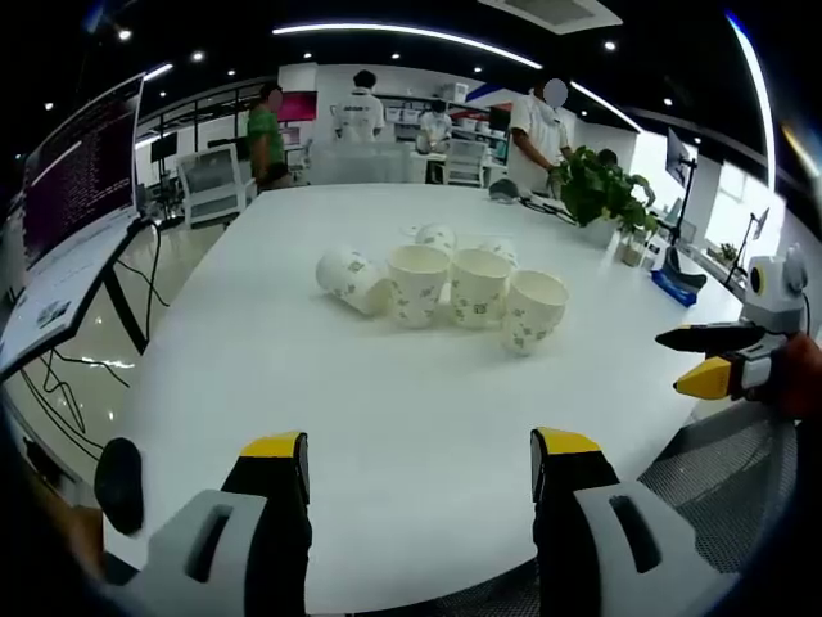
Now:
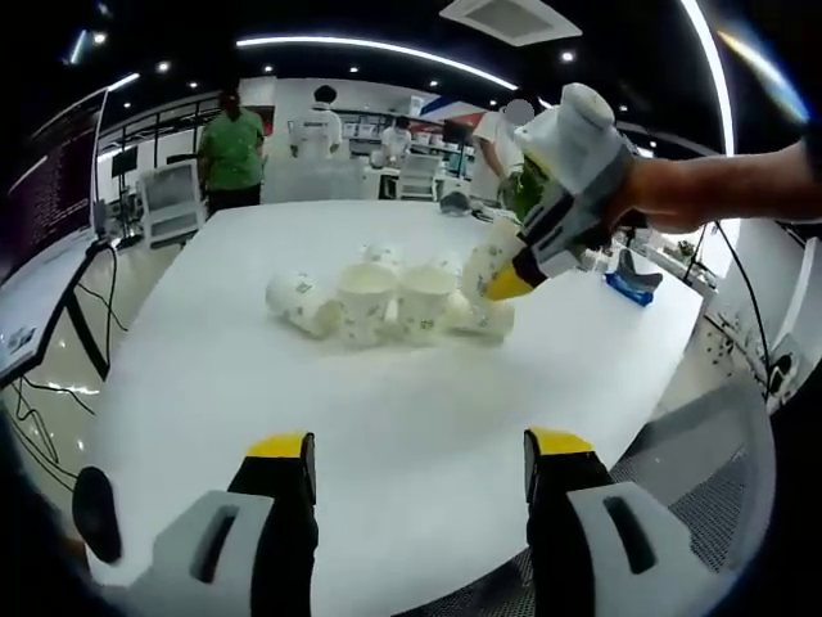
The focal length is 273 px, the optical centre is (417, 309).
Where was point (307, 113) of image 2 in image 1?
[348, 98]
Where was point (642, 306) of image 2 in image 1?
[686, 307]
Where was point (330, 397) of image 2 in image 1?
[379, 377]
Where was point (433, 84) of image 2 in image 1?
[477, 70]
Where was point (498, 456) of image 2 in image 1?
hidden
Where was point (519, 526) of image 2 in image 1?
hidden
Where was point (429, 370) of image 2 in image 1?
[479, 356]
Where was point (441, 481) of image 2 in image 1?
[483, 468]
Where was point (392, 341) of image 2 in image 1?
[444, 324]
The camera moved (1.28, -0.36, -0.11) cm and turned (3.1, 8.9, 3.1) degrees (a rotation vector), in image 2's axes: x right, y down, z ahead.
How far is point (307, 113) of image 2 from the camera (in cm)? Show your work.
In image 1: (348, 98)
Lens distortion: too large to triangulate
Estimated depth ≈ 172.1 cm
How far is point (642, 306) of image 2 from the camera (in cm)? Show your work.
In image 1: (686, 307)
Lens distortion: too large to triangulate
Estimated depth ≈ 60.3 cm
